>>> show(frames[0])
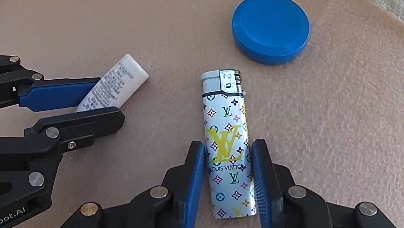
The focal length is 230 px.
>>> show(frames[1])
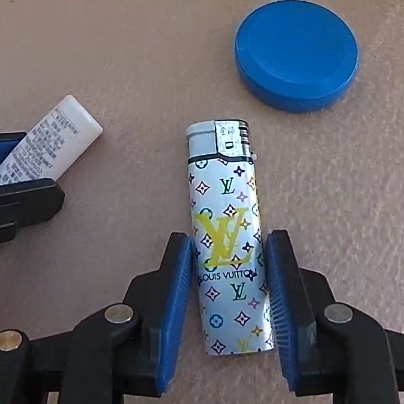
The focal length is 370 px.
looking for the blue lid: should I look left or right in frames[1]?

right

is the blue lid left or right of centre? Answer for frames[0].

right

